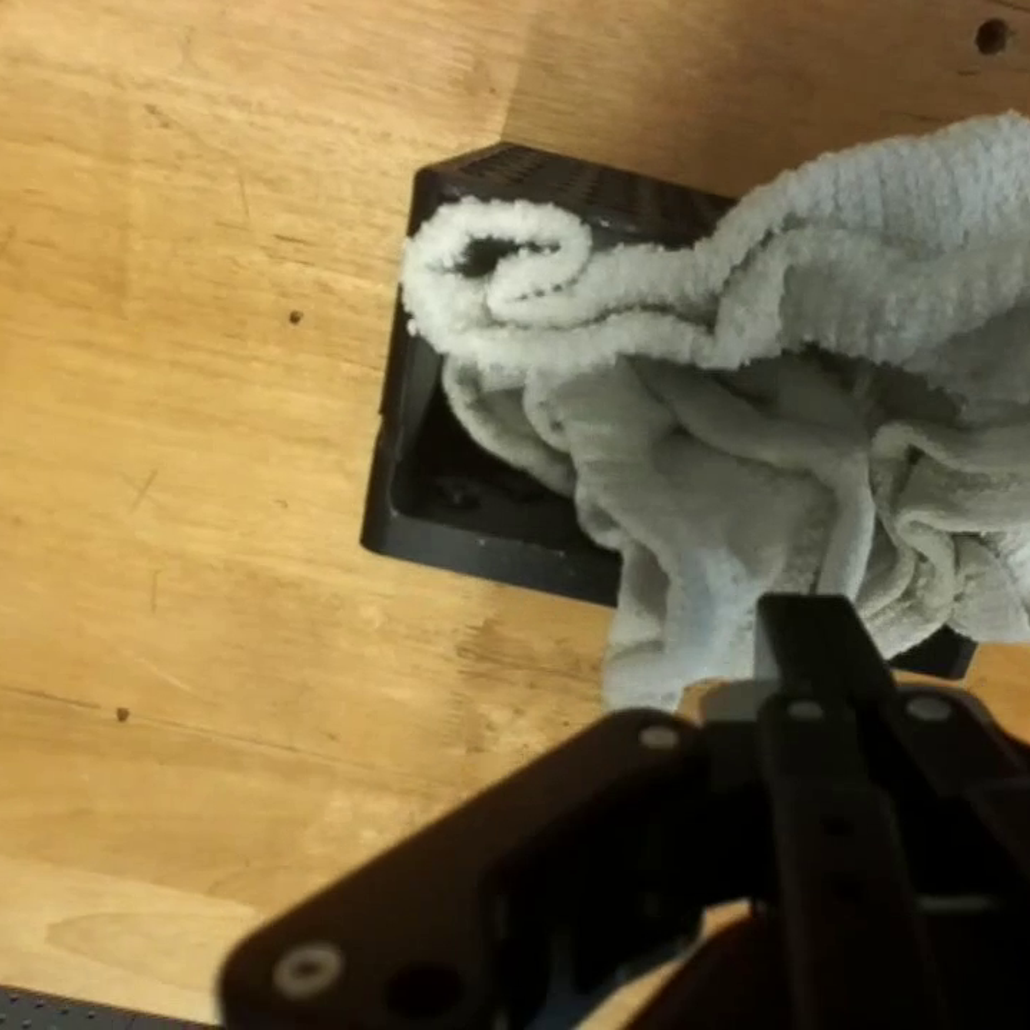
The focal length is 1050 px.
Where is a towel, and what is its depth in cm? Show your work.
Location: (840, 402)
Edges: (815, 161), (892, 652)
Size in the image = √((892 − 815)² + (652 − 161)²) = 497 px
Physical size ≈ 9.7 cm
Distance = focal length × physical size ÷ size in the image = 1050 × 9.7 ÷ 497 = 20.5 cm
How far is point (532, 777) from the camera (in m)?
0.113
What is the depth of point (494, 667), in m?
0.383
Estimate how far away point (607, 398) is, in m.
0.203
